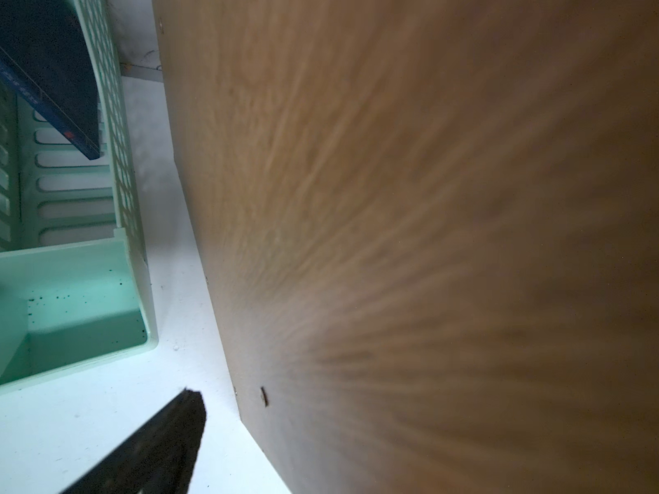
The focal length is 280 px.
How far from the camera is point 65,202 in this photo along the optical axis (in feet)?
0.84

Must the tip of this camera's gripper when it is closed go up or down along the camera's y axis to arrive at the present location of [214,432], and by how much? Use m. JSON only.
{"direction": "down", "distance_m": 0.100}

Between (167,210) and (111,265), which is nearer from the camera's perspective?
(111,265)

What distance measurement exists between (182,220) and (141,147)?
8.8cm

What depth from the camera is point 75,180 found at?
264 millimetres

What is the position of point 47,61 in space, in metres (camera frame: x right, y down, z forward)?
(-0.225, -0.140, 0.226)

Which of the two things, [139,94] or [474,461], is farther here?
[139,94]

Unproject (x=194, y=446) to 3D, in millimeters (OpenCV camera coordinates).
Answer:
(-44, 61, 93)

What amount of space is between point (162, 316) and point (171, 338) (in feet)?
0.07

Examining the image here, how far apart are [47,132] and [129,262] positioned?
0.19 m

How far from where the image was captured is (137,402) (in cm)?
23.1

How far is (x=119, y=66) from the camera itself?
1.070 feet

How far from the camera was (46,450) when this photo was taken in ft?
0.67

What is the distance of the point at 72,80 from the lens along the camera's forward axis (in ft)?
0.83

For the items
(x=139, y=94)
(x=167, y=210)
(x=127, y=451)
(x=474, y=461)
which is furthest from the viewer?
(x=139, y=94)

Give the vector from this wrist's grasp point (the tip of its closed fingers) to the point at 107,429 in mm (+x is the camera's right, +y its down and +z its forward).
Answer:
(-174, 83, 123)

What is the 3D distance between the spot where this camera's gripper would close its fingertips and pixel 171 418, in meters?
0.05

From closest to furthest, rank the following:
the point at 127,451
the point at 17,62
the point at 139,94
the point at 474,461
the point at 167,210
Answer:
1. the point at 474,461
2. the point at 127,451
3. the point at 17,62
4. the point at 167,210
5. the point at 139,94

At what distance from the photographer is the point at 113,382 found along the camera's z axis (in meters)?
0.23

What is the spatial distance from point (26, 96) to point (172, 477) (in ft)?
0.88

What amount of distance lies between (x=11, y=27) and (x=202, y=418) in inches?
11.12

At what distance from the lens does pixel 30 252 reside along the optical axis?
0.17m

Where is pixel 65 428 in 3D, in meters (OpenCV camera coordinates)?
(-0.195, 0.126, 0.211)

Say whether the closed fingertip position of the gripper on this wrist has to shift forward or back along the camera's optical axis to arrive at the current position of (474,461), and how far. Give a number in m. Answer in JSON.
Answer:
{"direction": "back", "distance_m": 0.063}

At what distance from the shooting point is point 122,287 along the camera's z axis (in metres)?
0.25

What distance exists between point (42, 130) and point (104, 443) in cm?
26.9
